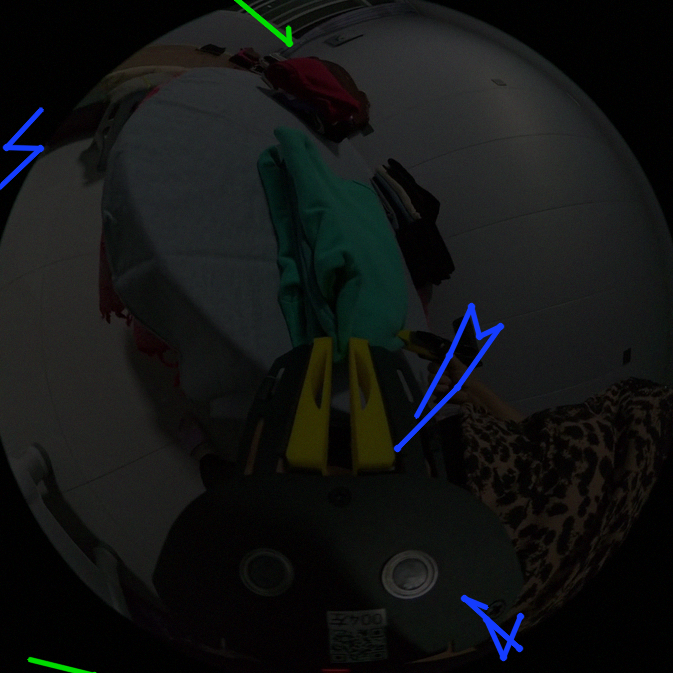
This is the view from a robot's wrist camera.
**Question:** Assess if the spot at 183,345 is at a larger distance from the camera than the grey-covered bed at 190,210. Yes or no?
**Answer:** yes

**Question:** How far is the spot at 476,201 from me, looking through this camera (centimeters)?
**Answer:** 75.8 cm

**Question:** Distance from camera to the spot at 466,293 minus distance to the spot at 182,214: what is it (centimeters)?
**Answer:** 83.9 cm

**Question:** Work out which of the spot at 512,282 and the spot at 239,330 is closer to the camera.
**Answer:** the spot at 239,330

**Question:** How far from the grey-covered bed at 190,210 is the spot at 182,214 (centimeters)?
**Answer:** 0.8 cm

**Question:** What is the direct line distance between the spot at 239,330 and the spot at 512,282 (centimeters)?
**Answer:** 123.4 cm

